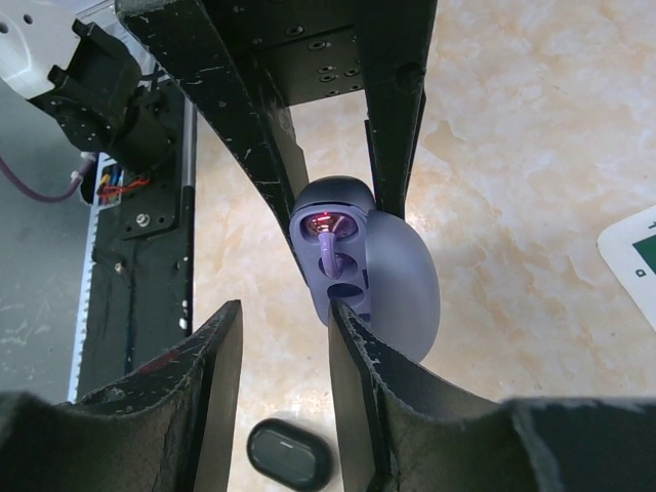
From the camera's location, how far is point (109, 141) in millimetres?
394

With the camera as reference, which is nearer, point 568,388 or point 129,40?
point 568,388

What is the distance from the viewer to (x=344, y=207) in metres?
0.133

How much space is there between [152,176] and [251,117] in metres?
0.367

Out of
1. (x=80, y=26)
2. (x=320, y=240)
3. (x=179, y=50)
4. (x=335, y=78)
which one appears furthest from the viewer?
(x=80, y=26)

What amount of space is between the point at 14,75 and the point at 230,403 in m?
0.348

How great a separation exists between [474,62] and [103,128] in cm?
33.3

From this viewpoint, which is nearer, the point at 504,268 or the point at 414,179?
the point at 504,268

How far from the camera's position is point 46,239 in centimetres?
48.3

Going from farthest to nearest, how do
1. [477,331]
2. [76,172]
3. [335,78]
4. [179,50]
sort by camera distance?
[76,172]
[477,331]
[335,78]
[179,50]

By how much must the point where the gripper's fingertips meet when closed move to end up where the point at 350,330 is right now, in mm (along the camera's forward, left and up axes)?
(-35, -20, 0)

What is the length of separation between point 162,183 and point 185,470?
42.7cm

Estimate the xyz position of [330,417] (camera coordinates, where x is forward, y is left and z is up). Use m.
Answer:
(0.329, -0.001, -0.128)

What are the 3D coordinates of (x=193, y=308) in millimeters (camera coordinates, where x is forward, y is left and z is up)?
(401, 125, -57)

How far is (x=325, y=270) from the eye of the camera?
14.3 cm

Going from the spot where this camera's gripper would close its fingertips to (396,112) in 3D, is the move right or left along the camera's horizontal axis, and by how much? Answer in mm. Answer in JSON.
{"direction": "right", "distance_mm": 34}

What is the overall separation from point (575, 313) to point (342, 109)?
26.3 centimetres

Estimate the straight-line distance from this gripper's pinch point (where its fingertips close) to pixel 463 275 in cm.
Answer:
22.2

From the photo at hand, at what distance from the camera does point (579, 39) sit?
380 millimetres

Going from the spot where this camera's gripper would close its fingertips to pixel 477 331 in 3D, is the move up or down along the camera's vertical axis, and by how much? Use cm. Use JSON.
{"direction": "down", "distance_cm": 3.9}

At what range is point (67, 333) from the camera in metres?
0.424

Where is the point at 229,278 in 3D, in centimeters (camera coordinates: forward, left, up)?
(39.9, 9.1, -2.9)

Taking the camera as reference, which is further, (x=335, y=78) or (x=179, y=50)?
(x=335, y=78)

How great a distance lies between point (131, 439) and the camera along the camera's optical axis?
0.142 ft

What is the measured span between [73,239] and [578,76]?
51.0 cm

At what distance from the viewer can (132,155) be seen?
43.2 centimetres

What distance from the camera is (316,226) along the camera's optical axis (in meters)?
0.139
